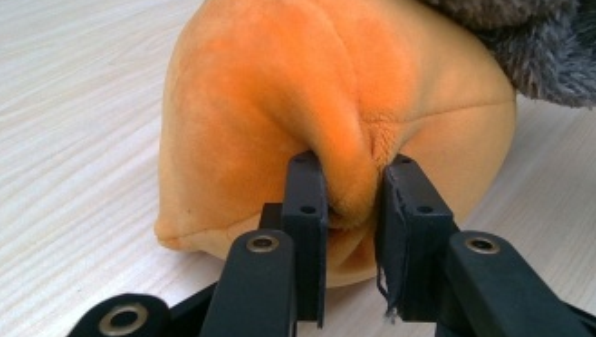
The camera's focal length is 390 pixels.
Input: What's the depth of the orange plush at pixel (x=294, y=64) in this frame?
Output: around 10.1 centimeters
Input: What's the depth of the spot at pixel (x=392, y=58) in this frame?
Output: around 10.8 centimeters
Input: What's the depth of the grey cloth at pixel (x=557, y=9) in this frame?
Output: around 12.2 centimeters
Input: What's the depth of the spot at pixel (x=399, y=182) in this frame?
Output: around 8.7 centimeters
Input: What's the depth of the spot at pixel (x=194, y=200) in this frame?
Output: around 12.3 centimeters
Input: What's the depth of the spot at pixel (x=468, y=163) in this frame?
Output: around 11.7 centimeters
